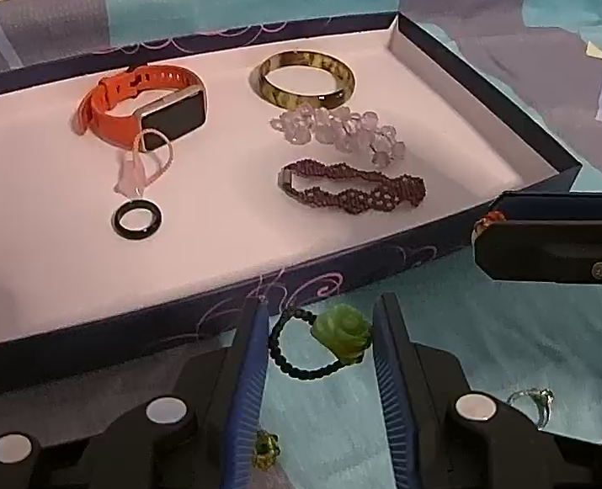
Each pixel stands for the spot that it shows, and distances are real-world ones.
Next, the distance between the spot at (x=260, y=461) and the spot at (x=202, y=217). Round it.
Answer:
0.12m
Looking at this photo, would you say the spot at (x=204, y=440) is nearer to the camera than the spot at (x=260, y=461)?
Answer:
yes
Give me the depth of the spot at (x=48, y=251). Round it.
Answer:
0.21m
